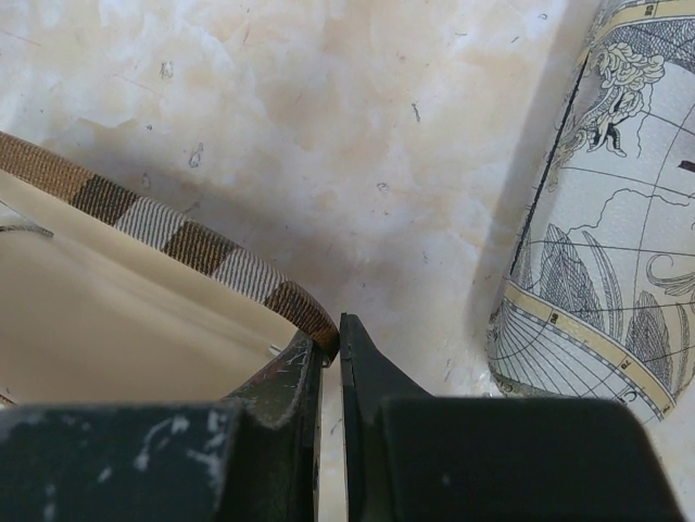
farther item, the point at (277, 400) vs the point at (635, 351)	the point at (635, 351)
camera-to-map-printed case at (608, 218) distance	5 inches
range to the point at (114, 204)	5 inches
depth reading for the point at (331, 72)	7 inches
